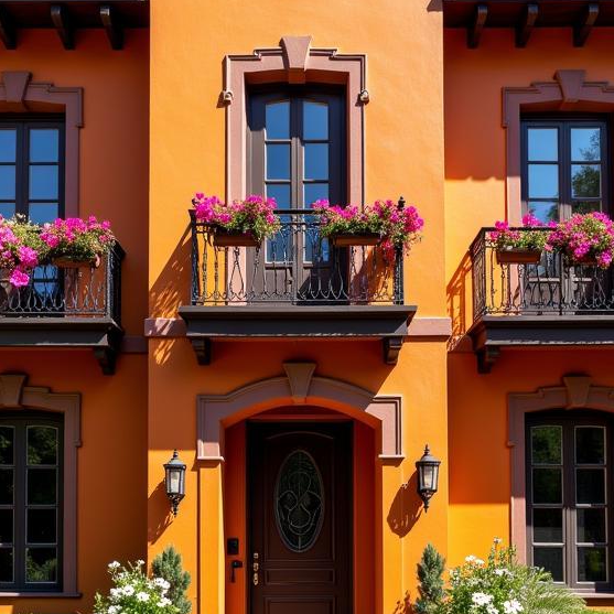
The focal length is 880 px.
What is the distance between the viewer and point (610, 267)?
394 inches

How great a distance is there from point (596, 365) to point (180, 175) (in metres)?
5.23

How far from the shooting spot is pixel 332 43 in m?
9.95

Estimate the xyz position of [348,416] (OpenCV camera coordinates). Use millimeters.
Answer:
(481, 1259, 10042)

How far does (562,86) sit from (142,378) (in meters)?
6.04

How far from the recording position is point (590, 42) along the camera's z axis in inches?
421

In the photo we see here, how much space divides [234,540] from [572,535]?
12.9ft

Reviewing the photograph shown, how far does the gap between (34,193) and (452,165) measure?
501 centimetres

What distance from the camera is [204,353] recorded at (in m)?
9.28

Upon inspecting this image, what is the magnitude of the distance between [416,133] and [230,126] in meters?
2.05

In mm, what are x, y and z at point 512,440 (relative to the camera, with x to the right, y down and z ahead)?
(2350, 1533, 10012)

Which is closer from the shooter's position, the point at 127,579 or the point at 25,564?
the point at 127,579

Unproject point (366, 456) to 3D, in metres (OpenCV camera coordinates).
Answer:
(0.70, 1.77, 10.27)

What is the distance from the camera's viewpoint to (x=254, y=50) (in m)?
9.89

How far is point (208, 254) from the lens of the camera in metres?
9.46

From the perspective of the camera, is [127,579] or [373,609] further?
[373,609]

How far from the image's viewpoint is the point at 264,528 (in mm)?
10312

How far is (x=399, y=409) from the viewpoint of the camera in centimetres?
943

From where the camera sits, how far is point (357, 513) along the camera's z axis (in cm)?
1013

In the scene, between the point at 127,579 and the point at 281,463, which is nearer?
the point at 127,579

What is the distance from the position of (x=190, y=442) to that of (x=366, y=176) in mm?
3485
